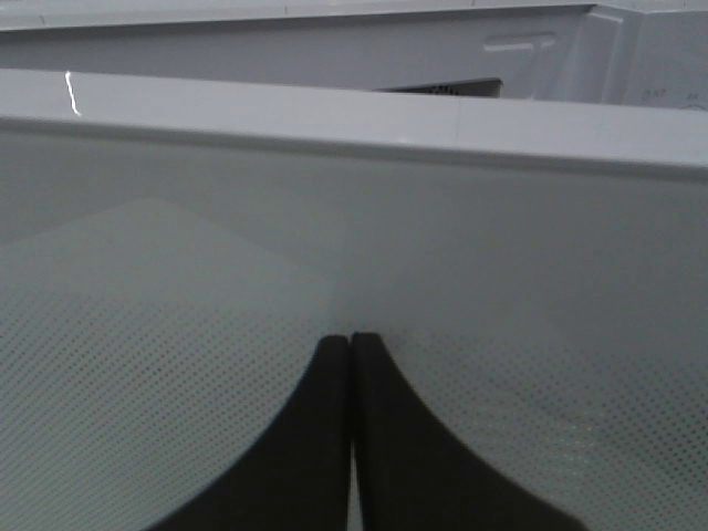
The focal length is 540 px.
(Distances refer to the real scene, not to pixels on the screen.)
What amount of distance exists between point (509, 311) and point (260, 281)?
0.173ft

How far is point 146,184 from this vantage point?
0.111m

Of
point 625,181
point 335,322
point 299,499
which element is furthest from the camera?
point 335,322

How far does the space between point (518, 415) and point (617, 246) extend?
45 millimetres

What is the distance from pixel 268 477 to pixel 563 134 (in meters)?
0.079

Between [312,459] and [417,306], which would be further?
[417,306]

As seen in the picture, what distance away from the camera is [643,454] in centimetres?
12.4

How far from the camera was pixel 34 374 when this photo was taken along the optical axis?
13.3 centimetres

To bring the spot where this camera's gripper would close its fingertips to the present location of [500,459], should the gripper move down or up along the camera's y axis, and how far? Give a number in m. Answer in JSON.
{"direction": "down", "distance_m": 0.020}

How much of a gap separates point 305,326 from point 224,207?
1.26 inches

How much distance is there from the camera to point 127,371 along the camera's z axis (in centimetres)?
13.1

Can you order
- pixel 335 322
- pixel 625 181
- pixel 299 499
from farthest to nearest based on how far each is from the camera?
1. pixel 335 322
2. pixel 625 181
3. pixel 299 499

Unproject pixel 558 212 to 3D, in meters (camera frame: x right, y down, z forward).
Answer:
(0.039, -0.005, 0.104)

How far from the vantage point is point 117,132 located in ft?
0.349

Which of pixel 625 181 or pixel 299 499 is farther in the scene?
pixel 625 181

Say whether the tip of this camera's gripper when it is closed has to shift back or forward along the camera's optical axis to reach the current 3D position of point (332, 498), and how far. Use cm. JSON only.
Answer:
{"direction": "back", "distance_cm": 5.6}

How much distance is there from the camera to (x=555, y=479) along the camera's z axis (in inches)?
5.13

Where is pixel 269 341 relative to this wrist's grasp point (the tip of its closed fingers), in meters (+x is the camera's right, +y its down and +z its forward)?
(-0.019, -0.009, 0.003)

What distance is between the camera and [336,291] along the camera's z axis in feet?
0.383

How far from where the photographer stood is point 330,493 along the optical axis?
0.215 feet

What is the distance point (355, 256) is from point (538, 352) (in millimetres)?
44

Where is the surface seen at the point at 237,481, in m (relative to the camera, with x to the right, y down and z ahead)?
(-0.014, 0.030, 0.069)

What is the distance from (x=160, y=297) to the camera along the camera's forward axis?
121mm

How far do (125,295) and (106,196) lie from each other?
23 mm

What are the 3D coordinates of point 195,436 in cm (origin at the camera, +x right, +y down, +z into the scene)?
(-3.9, 4.9, 13.7)

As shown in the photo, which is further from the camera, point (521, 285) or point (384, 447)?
point (521, 285)

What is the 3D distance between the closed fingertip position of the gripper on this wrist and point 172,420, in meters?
0.048
